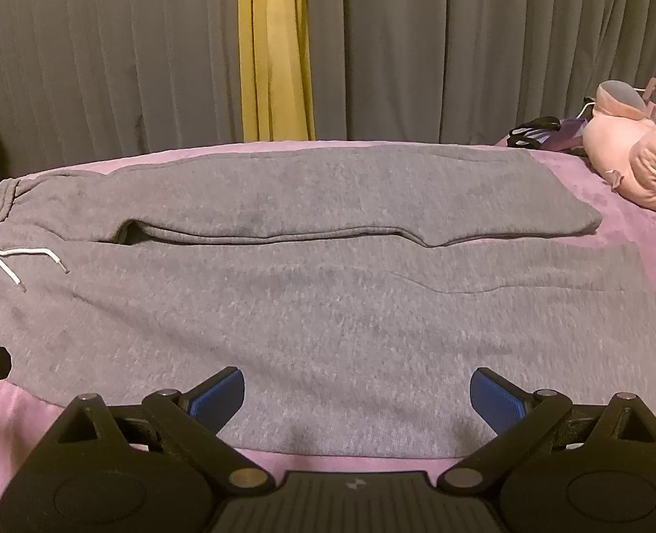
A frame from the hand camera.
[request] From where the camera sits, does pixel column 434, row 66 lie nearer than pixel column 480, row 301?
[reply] No.
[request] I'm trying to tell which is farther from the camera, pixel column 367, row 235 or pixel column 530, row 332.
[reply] Pixel column 367, row 235.
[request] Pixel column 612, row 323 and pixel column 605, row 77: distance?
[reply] 145.3 cm.
